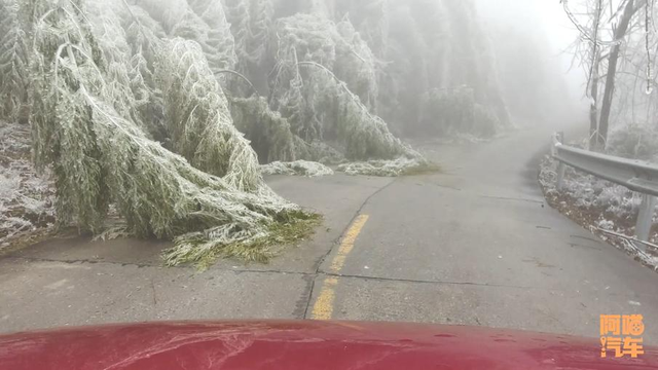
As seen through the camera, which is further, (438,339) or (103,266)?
(103,266)

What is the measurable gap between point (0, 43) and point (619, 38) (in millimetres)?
15301

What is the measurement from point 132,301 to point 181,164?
6.03 ft

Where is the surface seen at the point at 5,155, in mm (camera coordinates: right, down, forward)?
(-5199, -471, 7582)

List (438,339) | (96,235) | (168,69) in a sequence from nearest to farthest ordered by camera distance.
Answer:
1. (438,339)
2. (96,235)
3. (168,69)

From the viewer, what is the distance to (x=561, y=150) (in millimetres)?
10734

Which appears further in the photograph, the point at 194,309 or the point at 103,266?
the point at 103,266

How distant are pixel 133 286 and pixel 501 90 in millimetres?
29950

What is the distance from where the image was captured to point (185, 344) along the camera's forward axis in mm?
1982

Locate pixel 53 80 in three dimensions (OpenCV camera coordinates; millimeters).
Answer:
(-2779, -1055, 4766)

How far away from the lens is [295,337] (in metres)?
2.11

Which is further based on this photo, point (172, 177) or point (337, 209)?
point (337, 209)

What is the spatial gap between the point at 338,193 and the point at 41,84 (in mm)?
5098

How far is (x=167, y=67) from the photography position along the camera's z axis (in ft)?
23.4

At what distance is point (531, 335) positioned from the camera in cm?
229

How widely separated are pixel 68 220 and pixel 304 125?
27.1ft

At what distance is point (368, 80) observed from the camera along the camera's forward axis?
47.2 feet

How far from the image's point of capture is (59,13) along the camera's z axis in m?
5.12

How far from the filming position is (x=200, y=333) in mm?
2148

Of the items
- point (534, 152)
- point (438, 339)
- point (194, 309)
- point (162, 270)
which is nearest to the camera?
point (438, 339)

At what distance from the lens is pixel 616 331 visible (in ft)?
11.0

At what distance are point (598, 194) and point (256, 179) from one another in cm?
733

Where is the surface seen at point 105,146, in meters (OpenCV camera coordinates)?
(-2.27, -0.39, 4.79)
